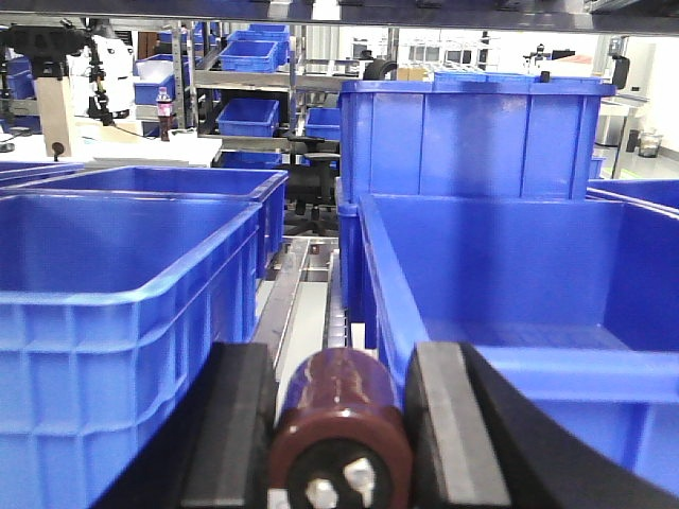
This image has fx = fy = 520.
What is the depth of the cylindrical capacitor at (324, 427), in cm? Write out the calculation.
Actual size: about 2.3 cm
Opposite edges: (277, 427), (402, 427)
Size in the image = 402 - 277 = 125 px
Distance from the camera = focal length * actual size / size in the image = 520 * 2.3 / 125 = 9.6 cm
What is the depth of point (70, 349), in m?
0.276
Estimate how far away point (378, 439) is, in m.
0.094
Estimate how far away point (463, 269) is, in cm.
67.4
